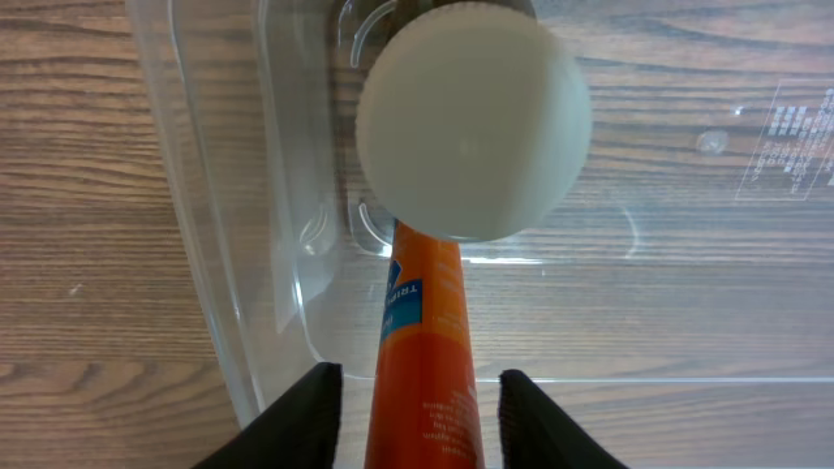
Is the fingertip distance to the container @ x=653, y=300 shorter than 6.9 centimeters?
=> no
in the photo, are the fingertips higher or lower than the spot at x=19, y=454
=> higher
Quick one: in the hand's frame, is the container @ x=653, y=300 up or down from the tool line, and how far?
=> down by 4.7 centimeters
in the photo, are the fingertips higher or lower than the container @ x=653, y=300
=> lower
